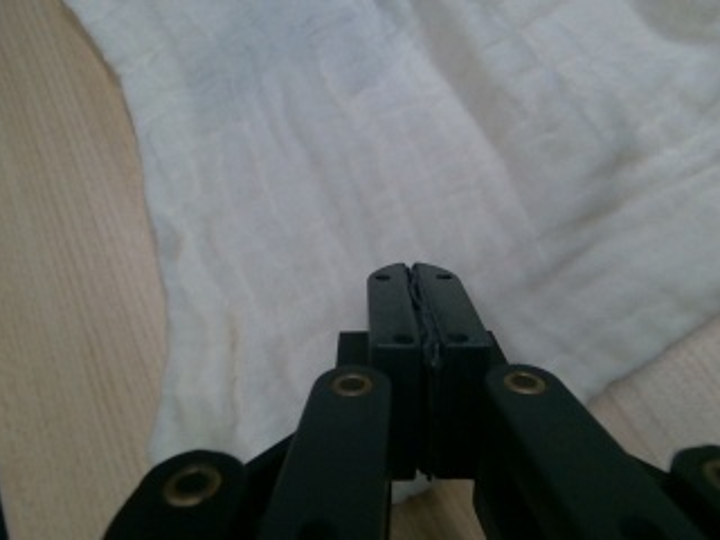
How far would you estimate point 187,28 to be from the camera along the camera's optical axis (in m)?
0.160

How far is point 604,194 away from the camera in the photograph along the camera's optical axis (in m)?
0.118

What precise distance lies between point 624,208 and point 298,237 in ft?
0.263

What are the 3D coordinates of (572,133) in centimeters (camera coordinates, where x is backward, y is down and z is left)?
(-12.5, -3.5, -5.5)

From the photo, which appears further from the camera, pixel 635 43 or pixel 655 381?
pixel 635 43

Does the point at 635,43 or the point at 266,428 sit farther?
the point at 635,43

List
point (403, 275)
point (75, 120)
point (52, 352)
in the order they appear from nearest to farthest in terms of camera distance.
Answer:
1. point (403, 275)
2. point (52, 352)
3. point (75, 120)

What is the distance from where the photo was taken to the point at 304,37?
0.151 metres

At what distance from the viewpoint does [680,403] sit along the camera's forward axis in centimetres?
9.9

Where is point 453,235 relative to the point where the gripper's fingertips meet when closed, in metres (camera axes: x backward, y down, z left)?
(-0.008, -0.015, -0.012)

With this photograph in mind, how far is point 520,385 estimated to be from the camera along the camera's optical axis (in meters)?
0.069

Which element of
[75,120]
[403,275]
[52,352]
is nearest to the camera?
[403,275]

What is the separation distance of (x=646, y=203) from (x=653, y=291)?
2.2 centimetres

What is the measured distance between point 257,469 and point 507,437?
0.106 ft

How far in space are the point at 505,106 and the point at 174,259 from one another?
97 millimetres

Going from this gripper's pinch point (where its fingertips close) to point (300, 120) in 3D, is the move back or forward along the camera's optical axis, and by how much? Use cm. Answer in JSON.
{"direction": "forward", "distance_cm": 2.8}

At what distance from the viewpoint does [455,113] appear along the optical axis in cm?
13.3

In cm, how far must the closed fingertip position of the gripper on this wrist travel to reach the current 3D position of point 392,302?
2.7

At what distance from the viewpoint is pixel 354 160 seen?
13.2 cm

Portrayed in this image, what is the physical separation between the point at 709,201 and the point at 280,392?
11.0cm

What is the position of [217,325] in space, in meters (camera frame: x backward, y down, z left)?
(-0.121, 0.014, 0.035)

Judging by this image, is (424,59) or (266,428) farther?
(424,59)

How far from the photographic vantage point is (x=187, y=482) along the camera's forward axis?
2.27 inches

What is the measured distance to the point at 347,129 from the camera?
0.136 meters

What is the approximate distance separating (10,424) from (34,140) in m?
0.086

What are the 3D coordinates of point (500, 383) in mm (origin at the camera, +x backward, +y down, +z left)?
(-69, 16, -20)

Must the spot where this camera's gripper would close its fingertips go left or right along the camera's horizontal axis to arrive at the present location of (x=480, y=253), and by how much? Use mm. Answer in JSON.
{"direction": "right", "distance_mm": 18}
